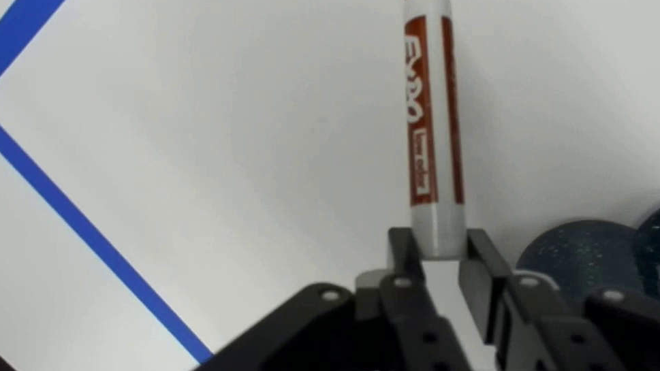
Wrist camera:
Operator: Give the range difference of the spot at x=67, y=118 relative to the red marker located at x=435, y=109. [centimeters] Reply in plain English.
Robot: Close to 22.2 centimeters.
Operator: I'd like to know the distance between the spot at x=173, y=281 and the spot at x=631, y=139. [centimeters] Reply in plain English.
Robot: Roughly 35.4 centimeters.
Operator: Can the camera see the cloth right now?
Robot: No.
